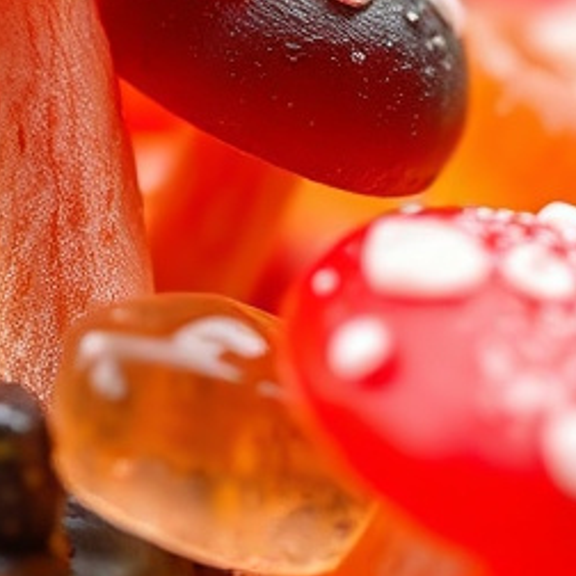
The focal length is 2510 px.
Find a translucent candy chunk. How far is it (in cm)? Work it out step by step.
Location: (197, 437)
Edges: (78, 328), (332, 565)
Size in the image = √((332 - 78)² + (565 - 328)²) = 347 px
True size ≈ 1.1 cm
Depth = focal length · true size / size in the image = 2510 · 1.1 / 347 = 8.0 cm
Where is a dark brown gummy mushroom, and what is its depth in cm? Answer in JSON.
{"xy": [289, 28], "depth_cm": 9.4}
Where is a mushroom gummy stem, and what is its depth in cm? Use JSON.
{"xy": [17, 120], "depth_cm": 9.6}
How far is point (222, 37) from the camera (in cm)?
9.4
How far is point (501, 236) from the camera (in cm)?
8.2
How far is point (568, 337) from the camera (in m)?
0.078
